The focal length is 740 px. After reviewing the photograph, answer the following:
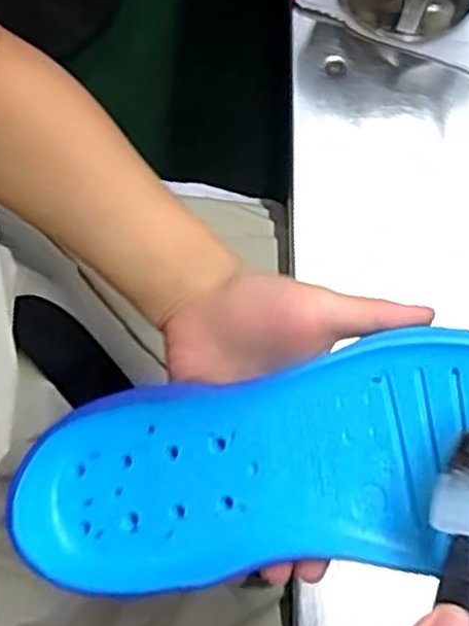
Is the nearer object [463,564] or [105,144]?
[463,564]

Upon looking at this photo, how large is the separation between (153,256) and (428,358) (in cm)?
13.7

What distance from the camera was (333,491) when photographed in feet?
1.07

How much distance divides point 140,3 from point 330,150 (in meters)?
1.10

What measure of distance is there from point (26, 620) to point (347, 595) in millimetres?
207

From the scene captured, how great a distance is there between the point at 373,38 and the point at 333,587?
0.42m

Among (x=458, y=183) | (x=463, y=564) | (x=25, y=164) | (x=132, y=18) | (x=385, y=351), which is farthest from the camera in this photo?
(x=132, y=18)

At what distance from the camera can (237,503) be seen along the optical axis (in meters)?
0.34

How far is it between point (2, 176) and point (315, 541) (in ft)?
0.71

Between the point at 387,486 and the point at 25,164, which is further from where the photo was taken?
the point at 25,164

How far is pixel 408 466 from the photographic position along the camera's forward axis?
32.1 cm

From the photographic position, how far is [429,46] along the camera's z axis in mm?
594

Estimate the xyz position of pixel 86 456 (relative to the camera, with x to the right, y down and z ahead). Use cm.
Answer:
(-6.2, 5.9, 35.1)

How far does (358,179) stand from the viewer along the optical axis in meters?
0.60

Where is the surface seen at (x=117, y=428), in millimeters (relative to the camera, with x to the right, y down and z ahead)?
(-49, 48, 347)

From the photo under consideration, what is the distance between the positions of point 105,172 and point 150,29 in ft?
4.26

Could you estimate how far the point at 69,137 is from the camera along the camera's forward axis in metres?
0.38

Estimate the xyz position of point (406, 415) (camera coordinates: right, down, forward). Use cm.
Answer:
(7.3, 4.2, 32.0)

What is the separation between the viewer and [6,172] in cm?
36.4

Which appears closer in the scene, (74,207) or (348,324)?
(348,324)

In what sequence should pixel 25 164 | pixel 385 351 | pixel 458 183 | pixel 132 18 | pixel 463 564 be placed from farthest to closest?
pixel 132 18 → pixel 458 183 → pixel 25 164 → pixel 385 351 → pixel 463 564

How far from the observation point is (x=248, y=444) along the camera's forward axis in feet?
1.10

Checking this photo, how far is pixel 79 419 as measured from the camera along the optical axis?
344mm
